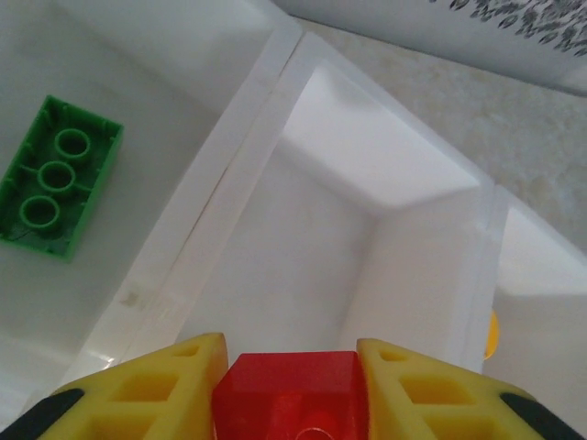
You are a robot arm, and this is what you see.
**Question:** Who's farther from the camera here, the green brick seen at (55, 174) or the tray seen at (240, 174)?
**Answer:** green brick

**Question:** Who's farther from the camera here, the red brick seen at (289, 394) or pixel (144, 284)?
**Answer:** pixel (144, 284)

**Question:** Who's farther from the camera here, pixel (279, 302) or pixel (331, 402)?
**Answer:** pixel (279, 302)

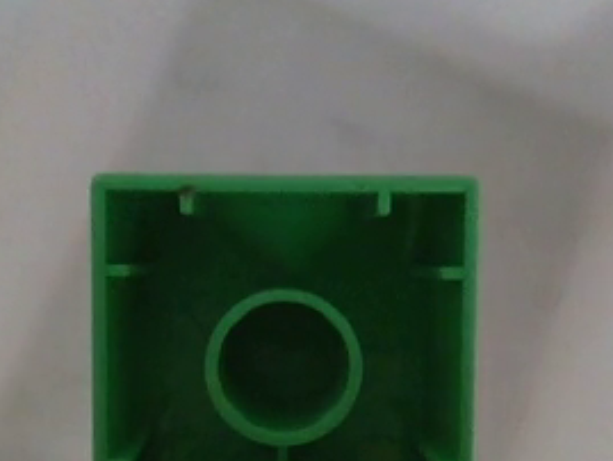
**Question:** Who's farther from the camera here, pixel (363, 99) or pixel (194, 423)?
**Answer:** pixel (363, 99)

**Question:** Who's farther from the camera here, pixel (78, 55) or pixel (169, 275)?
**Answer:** pixel (78, 55)

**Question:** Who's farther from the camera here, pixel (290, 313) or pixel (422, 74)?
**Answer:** pixel (422, 74)

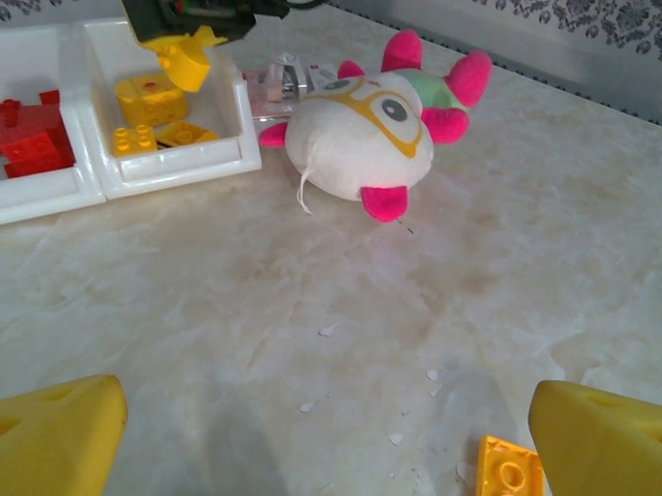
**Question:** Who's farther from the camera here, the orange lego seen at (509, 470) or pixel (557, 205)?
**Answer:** pixel (557, 205)

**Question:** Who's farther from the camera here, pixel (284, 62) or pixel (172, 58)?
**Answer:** pixel (284, 62)

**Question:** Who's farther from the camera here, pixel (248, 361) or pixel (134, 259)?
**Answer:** pixel (134, 259)

